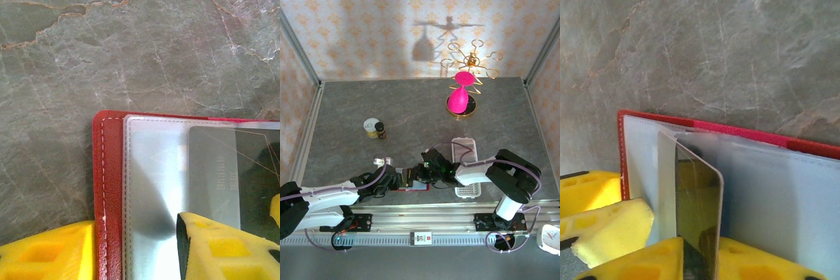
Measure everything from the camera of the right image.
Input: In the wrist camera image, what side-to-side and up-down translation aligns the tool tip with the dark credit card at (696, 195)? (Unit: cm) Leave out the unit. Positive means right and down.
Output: (-0.1, -2.0)
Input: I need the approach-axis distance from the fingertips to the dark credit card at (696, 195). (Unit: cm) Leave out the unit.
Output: 0.6
